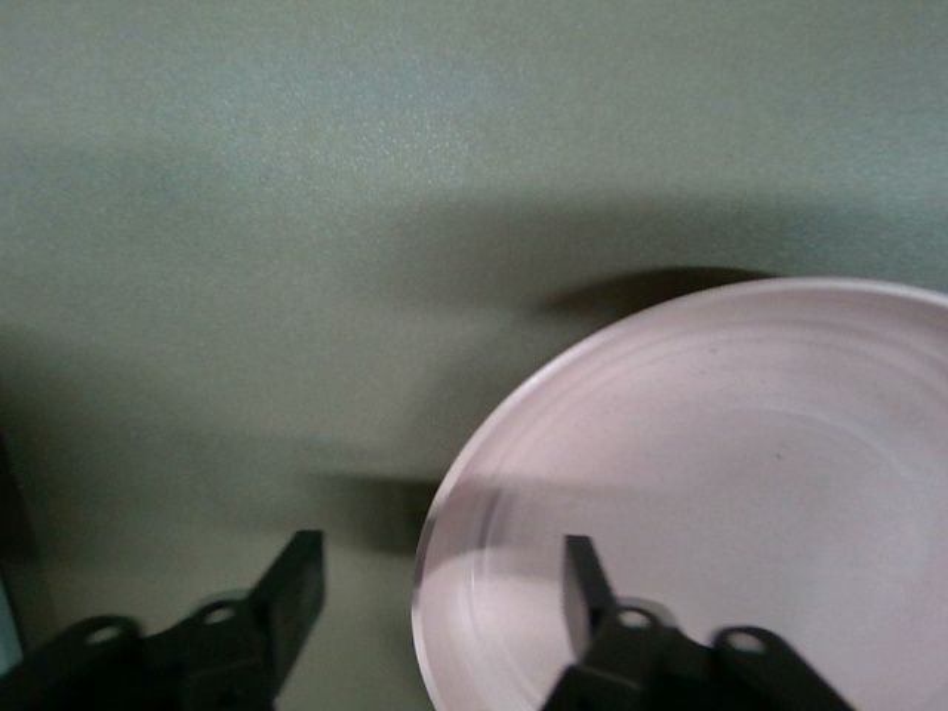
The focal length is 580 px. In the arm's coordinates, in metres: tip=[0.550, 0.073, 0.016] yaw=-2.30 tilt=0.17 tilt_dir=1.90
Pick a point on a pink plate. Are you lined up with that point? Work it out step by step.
Pink plate: at (742, 440)
Going straight down, the gripper lands at: (445, 565)
Gap right in the picture ≈ 0.086 m
Gap up in the picture ≈ 0.038 m
Picture right, in the arm's axes = (cos(yaw), sin(yaw)) = (cos(-2.30), sin(-2.30)) = (-0.666, -0.746)
Picture up, in the arm's axes = (-sin(yaw), cos(yaw)) = (0.746, -0.666)
Move = gap right × picture right + gap up × picture up = 0.086 × (-0.666, -0.746) + 0.038 × (0.746, -0.666) = (-0.029, -0.089) m
New position = tip + move = (0.550, 0.073) + (-0.029, -0.089) = (0.521, -0.016) m
Length of the move = √((-0.029)² + (-0.089)²) = 0.094 m
Lined up (within 0.02 m)? 0.094 ≥ 0.02, so no
